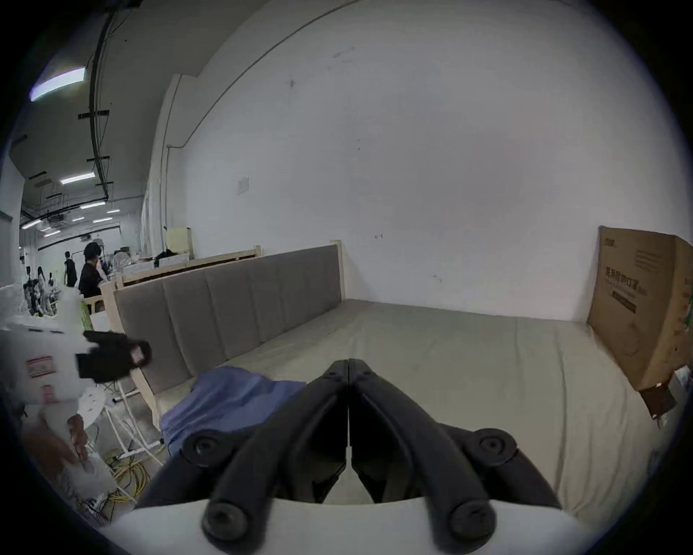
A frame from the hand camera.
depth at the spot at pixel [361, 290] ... 127 centimeters.
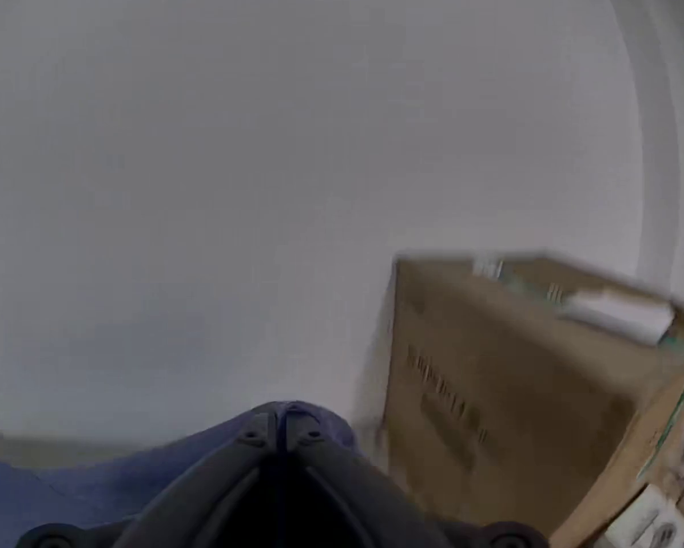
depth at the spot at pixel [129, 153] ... 54 centimeters.
